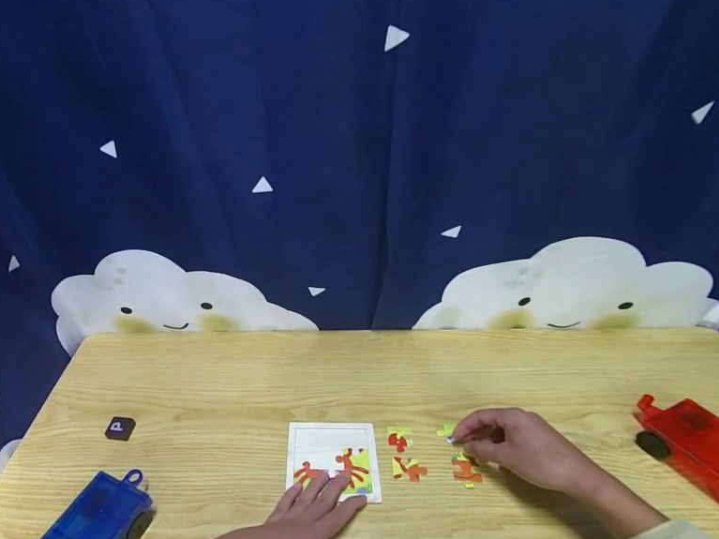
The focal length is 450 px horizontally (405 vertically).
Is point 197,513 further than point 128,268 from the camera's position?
No

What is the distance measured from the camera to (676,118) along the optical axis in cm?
51.9

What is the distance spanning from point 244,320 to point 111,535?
0.371 metres

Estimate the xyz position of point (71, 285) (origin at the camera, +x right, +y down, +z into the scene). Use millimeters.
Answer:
(-437, 27, 616)

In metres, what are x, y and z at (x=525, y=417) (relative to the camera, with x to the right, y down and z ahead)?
(0.171, 0.174, 0.507)

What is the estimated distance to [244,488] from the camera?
0.497 meters

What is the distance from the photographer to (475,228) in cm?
61.5

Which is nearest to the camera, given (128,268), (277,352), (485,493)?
(485,493)

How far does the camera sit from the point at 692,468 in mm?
554

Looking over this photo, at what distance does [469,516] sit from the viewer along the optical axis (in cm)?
49.9

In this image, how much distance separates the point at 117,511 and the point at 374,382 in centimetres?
36.7

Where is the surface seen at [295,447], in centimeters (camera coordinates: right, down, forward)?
(-8.0, 24.8, 54.7)

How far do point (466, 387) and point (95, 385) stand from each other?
1.777 feet

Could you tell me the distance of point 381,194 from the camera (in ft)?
1.772

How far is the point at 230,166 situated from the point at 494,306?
44.9 cm

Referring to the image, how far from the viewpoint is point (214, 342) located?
0.698 metres

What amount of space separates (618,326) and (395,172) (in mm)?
462

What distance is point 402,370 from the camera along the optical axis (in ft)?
2.200

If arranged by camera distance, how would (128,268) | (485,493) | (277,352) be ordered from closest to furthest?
(485,493) < (128,268) < (277,352)

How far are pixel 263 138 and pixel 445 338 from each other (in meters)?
0.440

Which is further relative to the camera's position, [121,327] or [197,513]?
[121,327]

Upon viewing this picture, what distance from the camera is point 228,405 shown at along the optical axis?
0.596 meters

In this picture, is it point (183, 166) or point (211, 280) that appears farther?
point (211, 280)
